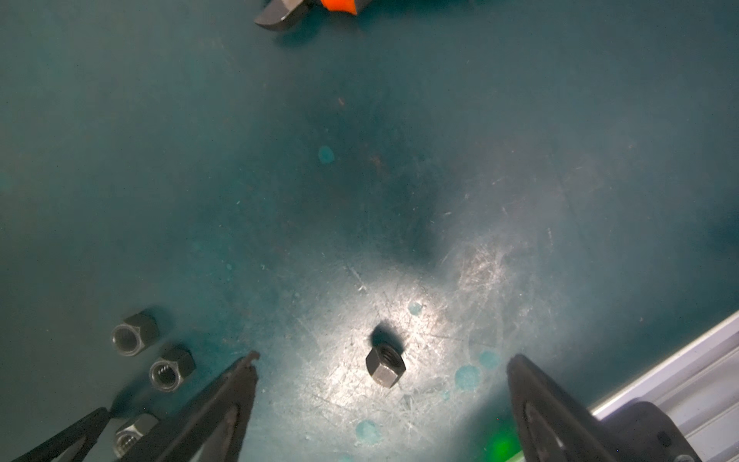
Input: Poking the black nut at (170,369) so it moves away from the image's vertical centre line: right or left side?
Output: right
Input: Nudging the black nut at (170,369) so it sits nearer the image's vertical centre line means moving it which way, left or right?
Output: right
